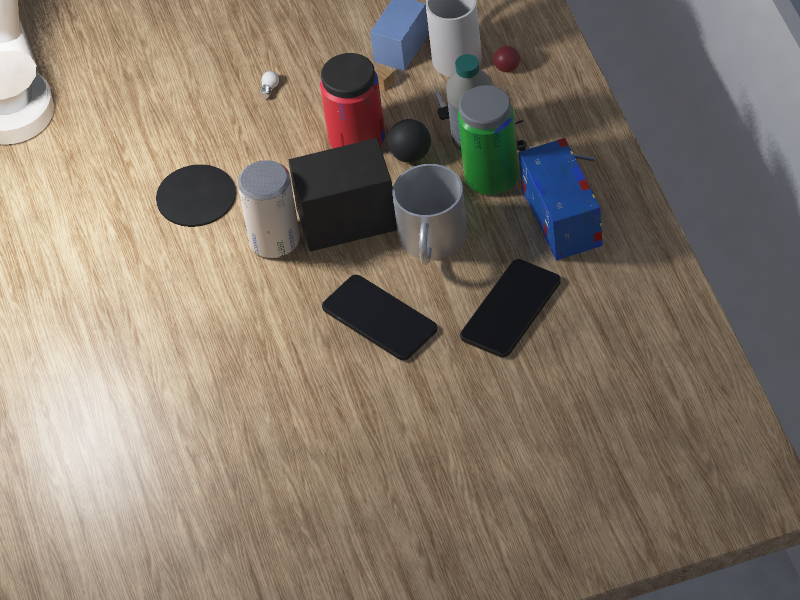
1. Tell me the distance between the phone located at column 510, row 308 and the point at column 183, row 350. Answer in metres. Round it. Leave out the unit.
0.4
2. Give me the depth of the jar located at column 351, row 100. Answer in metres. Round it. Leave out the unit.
4.2
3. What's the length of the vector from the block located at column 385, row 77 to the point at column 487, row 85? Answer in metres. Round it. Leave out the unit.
0.2
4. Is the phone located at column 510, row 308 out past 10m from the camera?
No
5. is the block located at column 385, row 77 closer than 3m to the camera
No
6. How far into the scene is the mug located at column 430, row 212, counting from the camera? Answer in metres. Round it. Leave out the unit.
4.2
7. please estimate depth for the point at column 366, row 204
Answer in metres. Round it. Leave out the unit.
4.1
